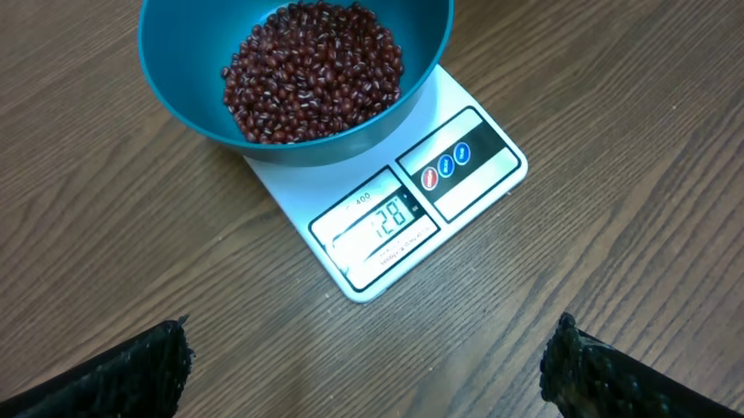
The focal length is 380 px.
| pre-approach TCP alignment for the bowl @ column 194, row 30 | left: 11.1 cm / up: 7.0 cm |
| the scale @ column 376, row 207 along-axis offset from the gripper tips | 15.3 cm |
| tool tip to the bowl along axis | 18.9 cm |
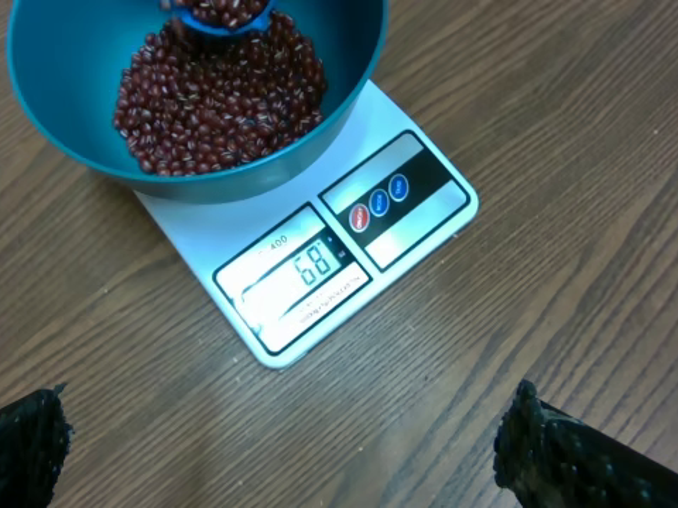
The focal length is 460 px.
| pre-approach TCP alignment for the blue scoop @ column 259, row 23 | left: 1.8 cm / up: 7.6 cm |
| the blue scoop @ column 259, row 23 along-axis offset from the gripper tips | 22.0 cm |
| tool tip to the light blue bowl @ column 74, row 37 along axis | 18.8 cm |
